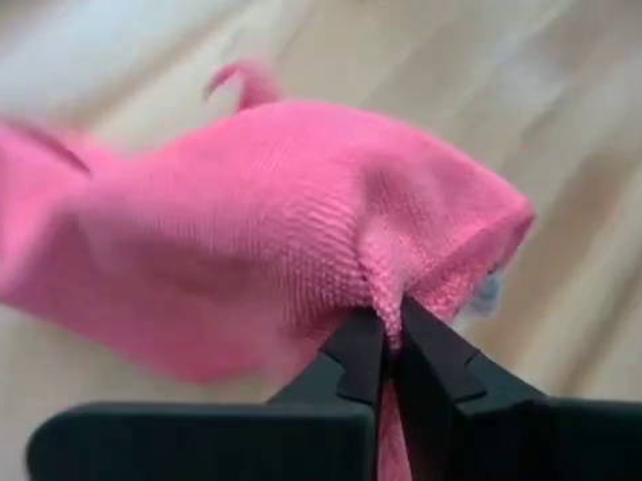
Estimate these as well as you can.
- Roughly how far is point x=356, y=243 from point x=400, y=245 in the actual scene?
- 0.6 inches
- distance from point x=70, y=247 to point x=198, y=179?
A: 3.1 inches
B: 1.5 inches
- A
- Looking at this photo, what's the depth of point x=357, y=173?
A: 1.2 inches
B: 2.2 inches
C: 0.6 inches
D: 4.2 inches
- D
- camera to point x=400, y=245 distance pls
A: 4.2 inches
B: 6.7 inches
- A
- From this vantage point, how far off is point x=70, y=247?
A: 6.7 inches
B: 10.4 inches
- A
- In this picture, how far from the camera is point x=519, y=235?
A: 3.2 inches
B: 4.9 inches
- B
- What's the camera depth reading for point x=356, y=243?
A: 7.1 inches
B: 3.9 inches
- B
- I'd like the distance from the camera to point x=182, y=263.
A: 5.4 inches
B: 1.0 inches
C: 1.8 inches
D: 3.1 inches
- A
